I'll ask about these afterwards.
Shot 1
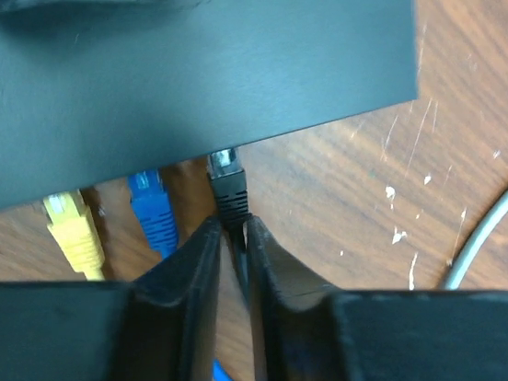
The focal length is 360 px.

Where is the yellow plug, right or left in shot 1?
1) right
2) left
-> 2
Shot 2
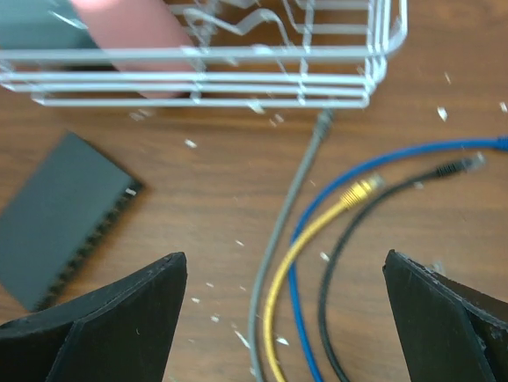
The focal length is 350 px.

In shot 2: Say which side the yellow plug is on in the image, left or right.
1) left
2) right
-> 2
